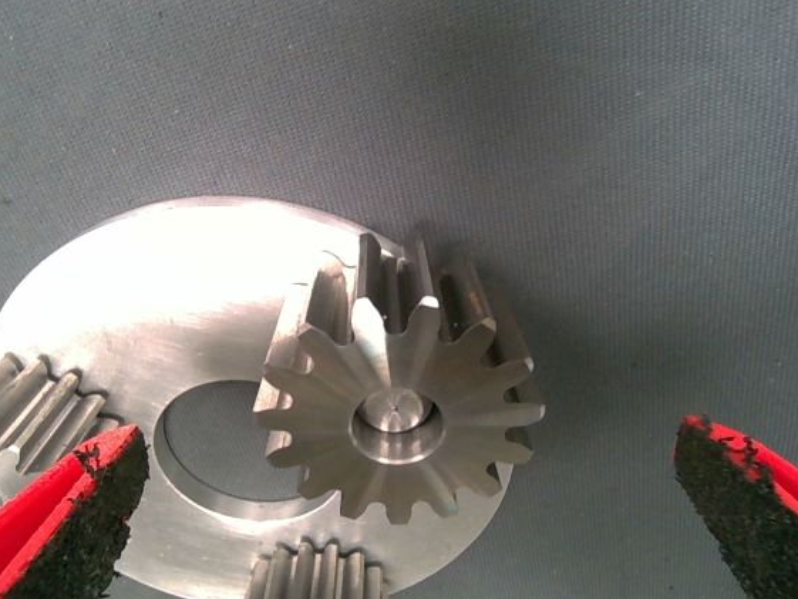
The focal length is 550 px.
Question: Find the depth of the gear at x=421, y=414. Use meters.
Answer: 0.102 m.

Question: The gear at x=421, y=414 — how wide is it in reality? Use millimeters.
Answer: 47 mm.

